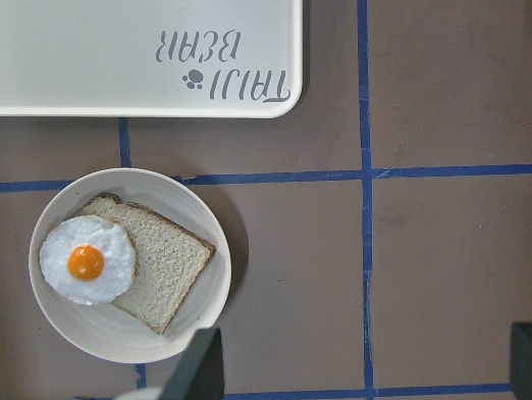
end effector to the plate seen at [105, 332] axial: 31.2 centimeters
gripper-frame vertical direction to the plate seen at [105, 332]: down
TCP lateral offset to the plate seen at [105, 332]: left 24.3 centimeters
